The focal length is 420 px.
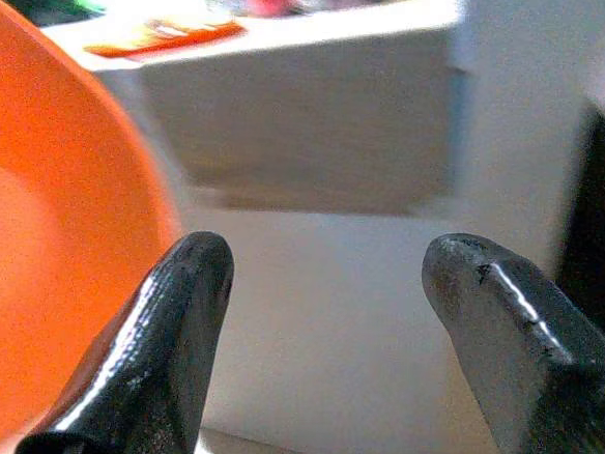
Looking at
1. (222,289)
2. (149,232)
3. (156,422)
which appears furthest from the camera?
(149,232)

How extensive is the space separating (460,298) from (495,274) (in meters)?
0.015

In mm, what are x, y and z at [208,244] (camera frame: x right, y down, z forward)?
(-20, 4, 90)

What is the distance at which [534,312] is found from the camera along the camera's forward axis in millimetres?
65

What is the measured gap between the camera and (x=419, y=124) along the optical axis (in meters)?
0.358

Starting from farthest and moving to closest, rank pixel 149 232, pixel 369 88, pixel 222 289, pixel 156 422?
pixel 369 88, pixel 149 232, pixel 222 289, pixel 156 422

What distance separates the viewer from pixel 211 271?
8.6 cm

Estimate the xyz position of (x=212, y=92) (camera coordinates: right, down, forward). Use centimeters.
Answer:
(-9.0, -13.4, 41.5)

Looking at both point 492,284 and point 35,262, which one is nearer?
point 492,284

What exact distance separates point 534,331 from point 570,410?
0.037ft

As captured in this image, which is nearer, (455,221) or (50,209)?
(50,209)

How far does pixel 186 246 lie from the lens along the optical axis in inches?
3.40

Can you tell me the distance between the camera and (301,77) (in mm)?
372

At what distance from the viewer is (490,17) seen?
30.0 cm

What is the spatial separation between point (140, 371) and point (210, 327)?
0.025m

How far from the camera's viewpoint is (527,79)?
0.315 m

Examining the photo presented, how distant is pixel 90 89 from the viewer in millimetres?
216

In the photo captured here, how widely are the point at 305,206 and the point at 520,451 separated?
384mm

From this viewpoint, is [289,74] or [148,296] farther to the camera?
[289,74]

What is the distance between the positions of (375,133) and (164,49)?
0.262 meters

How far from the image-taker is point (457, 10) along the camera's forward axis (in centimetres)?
30.4

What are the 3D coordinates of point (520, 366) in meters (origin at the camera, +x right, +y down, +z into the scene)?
(0.035, 0.022, 0.067)

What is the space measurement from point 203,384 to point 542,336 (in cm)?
5.8
